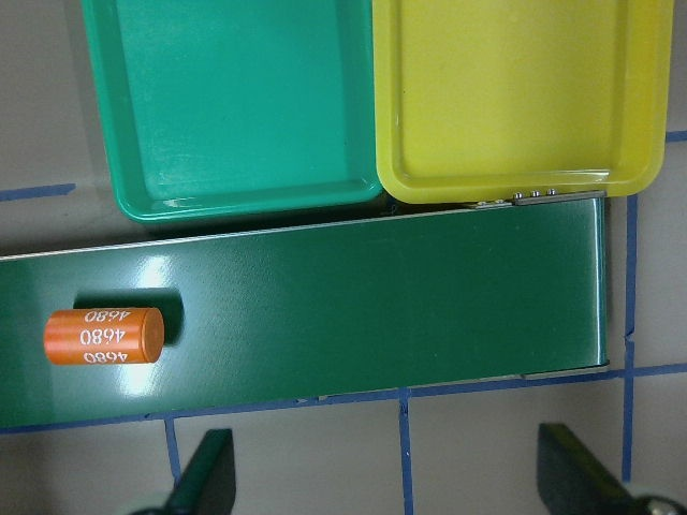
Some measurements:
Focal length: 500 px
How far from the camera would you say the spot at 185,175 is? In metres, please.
Around 0.474 metres.
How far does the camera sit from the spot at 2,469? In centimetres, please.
Roughly 52.3 centimetres.
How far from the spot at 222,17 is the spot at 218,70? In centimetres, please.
I'd say 4.6 centimetres.
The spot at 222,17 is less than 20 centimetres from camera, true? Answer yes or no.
no
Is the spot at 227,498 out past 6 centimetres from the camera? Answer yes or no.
yes
